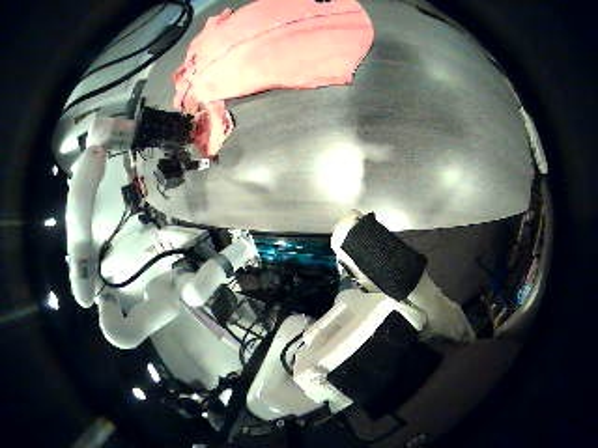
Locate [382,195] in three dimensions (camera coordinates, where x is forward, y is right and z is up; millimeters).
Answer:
(226, 159, 46)

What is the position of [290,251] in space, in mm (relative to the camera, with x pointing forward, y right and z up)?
(497, -12, -110)

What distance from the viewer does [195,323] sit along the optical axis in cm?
301.6

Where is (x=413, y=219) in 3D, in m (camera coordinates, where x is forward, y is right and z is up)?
(0.214, 0.225, 0.002)

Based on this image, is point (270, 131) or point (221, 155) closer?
point (270, 131)

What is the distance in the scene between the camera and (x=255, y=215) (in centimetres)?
37.6

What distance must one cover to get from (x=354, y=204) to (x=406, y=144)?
14.4 cm

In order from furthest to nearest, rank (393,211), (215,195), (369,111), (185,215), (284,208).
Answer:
(185,215)
(215,195)
(284,208)
(393,211)
(369,111)

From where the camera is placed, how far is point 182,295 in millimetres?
329

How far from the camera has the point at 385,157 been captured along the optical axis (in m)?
0.199

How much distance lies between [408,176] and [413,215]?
0.074 metres

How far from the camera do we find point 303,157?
260 mm

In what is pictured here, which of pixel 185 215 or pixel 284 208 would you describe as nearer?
pixel 284 208

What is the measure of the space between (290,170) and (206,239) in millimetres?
1956

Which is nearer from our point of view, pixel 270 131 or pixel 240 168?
pixel 270 131

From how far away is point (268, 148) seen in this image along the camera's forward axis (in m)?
0.282

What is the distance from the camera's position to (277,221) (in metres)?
0.350

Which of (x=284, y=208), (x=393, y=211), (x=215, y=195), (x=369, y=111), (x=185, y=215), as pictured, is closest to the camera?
(x=369, y=111)

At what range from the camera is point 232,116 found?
281 mm

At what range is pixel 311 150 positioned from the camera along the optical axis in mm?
248

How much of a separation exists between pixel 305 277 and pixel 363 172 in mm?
414

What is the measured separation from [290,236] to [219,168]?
31.3cm

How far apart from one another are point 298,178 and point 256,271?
0.504m
